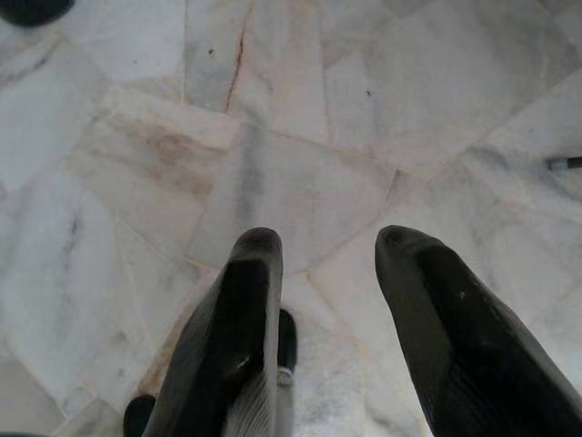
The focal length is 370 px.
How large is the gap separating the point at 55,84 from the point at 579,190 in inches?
46.01

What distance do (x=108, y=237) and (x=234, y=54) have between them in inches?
19.49

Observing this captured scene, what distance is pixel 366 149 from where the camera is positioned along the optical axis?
0.77 metres

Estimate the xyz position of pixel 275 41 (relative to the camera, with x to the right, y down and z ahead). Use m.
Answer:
(-0.037, -0.405, 0.859)

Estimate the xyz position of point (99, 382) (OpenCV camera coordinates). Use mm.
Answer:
(-358, 315, 686)

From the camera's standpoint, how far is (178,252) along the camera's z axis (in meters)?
0.74

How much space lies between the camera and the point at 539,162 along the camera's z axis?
0.74 m

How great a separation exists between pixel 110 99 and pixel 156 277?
0.43m

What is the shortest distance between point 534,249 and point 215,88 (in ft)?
2.41

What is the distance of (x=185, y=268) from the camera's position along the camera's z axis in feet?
2.39

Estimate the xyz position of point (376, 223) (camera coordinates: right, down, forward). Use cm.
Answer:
(16.8, 1.8, 72.5)

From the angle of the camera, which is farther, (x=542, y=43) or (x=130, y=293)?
(x=542, y=43)

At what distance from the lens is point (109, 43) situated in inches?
35.04

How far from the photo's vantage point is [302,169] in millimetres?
766

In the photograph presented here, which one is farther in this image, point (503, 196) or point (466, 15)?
point (466, 15)

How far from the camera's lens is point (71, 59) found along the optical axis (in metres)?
0.89

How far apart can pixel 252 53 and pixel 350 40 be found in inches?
9.10

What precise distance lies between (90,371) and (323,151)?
2.051ft

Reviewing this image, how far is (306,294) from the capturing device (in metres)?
0.70

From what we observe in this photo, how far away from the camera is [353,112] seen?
79.9 centimetres

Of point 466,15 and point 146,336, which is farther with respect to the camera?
point 466,15
